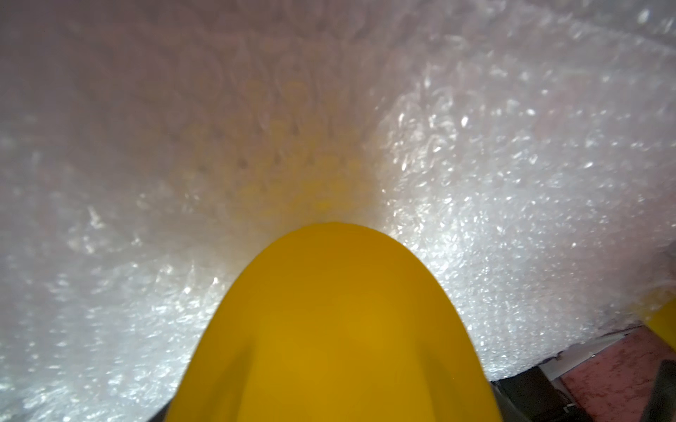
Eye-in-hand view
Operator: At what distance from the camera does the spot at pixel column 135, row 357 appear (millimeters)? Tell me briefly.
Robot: Around 118 millimeters.
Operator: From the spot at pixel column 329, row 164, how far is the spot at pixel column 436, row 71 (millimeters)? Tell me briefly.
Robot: 41 millimeters
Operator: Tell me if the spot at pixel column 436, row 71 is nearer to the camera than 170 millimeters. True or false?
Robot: True.
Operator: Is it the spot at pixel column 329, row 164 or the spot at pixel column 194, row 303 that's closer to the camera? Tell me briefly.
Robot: The spot at pixel column 329, row 164, it seems.
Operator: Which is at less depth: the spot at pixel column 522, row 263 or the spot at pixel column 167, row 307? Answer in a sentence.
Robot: The spot at pixel column 167, row 307 is closer to the camera.
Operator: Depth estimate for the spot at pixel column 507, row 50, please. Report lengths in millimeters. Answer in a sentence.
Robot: It's roughly 71 millimeters from the lens.
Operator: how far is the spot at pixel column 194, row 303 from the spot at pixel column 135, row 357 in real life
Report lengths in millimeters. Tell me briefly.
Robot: approx 49 millimeters
